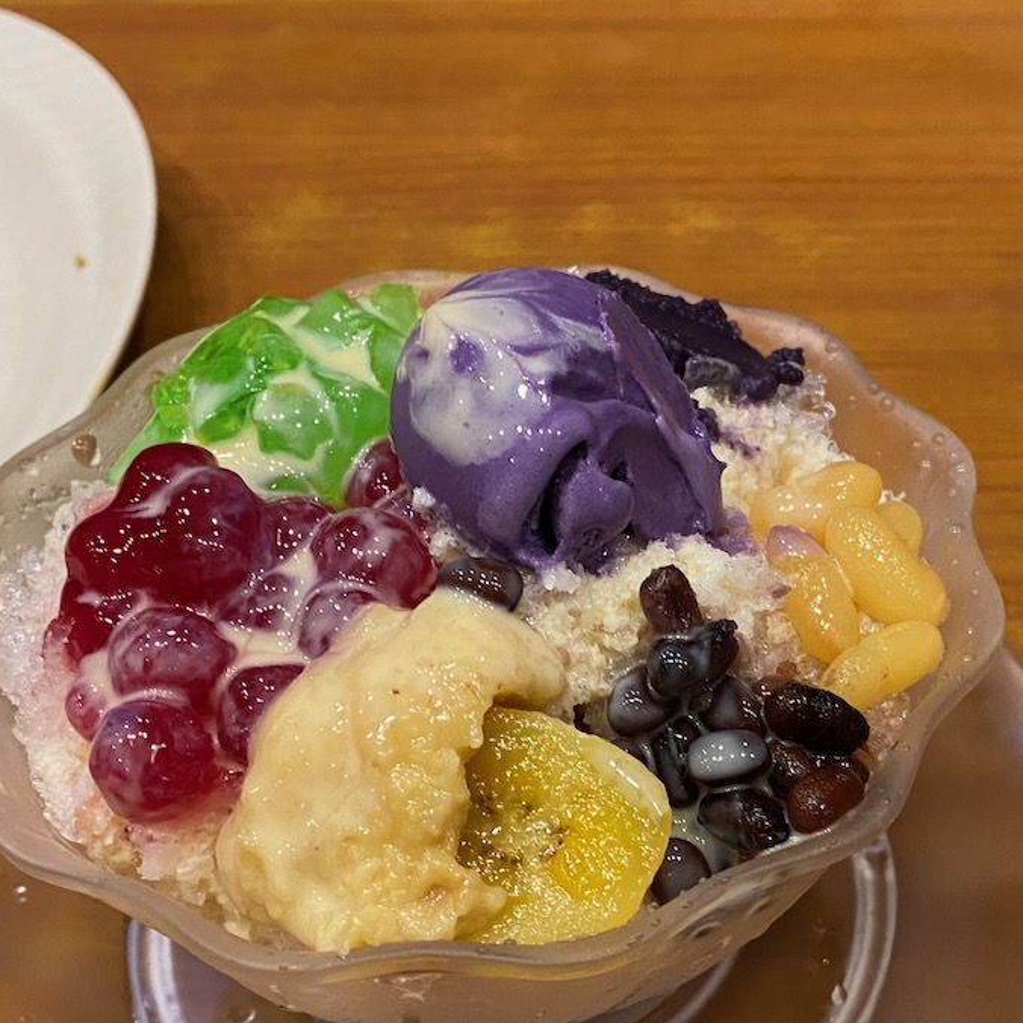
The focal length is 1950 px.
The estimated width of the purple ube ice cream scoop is 4.8 cm.
